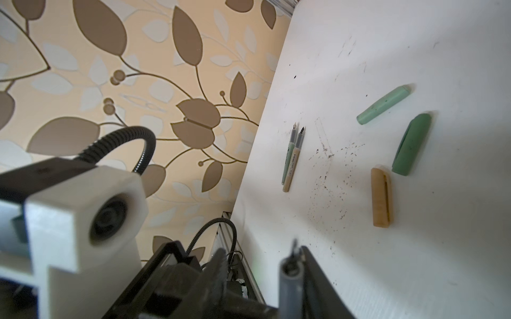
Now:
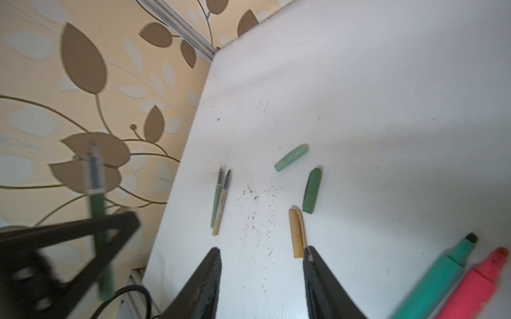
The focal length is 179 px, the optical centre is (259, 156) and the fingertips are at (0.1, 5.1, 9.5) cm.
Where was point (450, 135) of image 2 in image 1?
out of view
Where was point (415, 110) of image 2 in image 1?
out of view
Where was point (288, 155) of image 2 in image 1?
[378, 102]
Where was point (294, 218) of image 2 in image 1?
[378, 180]
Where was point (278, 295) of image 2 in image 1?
[348, 261]
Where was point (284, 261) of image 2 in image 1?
[360, 228]
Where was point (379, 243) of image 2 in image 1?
out of view
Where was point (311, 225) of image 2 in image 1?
[404, 188]
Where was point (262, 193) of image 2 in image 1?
[338, 151]
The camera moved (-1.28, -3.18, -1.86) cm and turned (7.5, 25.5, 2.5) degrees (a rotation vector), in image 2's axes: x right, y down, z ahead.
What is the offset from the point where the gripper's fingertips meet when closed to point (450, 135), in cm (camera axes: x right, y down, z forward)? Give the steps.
Match in image 1: out of view, so can't triangulate
Depth ≈ 17.7 cm
Right of the camera ≈ 18.9 cm
Down from the camera ≈ -1.9 cm
From the fingertips = (right, down, depth) - fingertips = (18.9, -1.9, 17.7) - (0.1, 5.1, 9.5) = (18.8, -7.0, 8.2) cm
Between the fingers? no
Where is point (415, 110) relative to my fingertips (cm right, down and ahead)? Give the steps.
Match in image 1: out of view, so can't triangulate
Depth ≈ 20.2 cm
Right of the camera ≈ 17.6 cm
Down from the camera ≈ -4.8 cm
From the fingertips = (right, down, depth) - fingertips = (17.6, -4.8, 20.2) - (0.1, 5.1, 9.5) = (17.5, -9.9, 10.7) cm
Between the fingers? no
